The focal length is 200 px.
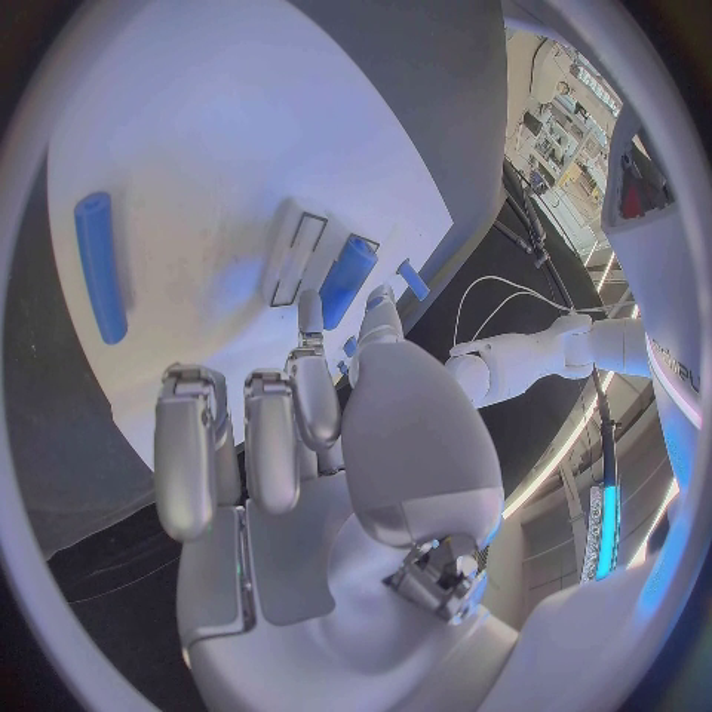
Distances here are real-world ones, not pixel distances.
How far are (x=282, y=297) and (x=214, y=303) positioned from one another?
4.4cm

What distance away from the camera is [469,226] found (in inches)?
13.53

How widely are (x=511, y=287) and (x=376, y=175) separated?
699 mm

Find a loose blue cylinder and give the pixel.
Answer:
(101, 264)

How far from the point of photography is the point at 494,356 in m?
0.318

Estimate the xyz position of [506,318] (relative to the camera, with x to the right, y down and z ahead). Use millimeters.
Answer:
(579, -108, 596)

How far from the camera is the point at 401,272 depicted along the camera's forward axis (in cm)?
23.1

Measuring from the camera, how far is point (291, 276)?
11.8cm

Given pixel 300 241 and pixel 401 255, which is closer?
pixel 300 241

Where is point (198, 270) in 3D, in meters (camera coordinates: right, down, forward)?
(-0.076, -0.034, 0.080)

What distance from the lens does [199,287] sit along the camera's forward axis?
8.6 centimetres

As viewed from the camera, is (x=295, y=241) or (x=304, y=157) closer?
(x=304, y=157)

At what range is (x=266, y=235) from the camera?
96mm

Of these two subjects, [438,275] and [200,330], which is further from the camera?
[438,275]

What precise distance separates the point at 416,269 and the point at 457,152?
0.158 m

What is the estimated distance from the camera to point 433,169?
0.146 m

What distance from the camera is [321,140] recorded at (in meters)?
0.077
